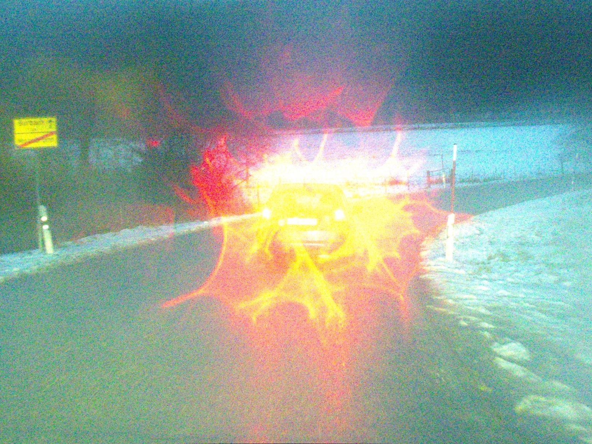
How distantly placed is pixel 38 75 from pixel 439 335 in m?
13.3

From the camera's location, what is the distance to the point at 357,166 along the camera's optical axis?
21.6m

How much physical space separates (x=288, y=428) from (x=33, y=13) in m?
17.5

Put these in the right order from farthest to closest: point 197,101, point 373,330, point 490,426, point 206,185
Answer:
1. point 197,101
2. point 206,185
3. point 373,330
4. point 490,426

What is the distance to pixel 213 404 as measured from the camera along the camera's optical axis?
893cm

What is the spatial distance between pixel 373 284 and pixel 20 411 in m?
10.9

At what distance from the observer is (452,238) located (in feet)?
78.0

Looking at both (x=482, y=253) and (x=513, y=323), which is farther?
(x=482, y=253)

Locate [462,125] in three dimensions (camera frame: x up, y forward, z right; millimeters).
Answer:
(1821, 24069, 3155)

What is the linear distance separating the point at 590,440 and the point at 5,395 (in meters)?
4.12

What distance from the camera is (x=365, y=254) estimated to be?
21498 mm

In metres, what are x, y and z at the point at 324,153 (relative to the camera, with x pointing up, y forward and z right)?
(1.16, 21.59, 0.48)

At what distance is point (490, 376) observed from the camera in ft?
35.3

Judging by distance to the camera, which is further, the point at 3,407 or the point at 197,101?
the point at 197,101

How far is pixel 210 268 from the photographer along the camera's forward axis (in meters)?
22.1

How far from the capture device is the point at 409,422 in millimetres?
8619

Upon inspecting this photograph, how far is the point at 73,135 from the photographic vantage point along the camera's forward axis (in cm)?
2472

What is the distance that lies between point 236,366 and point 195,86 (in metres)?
37.4

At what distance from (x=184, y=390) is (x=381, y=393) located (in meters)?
1.50

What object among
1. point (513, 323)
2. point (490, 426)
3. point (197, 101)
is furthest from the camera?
point (197, 101)

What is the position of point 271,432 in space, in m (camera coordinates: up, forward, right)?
(-1.38, 8.36, -0.16)

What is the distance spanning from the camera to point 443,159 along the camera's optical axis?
79.0 feet

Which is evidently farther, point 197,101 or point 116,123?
point 197,101
